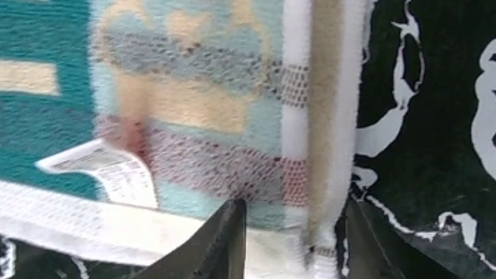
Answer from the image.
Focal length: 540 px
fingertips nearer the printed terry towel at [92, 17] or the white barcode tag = white barcode tag
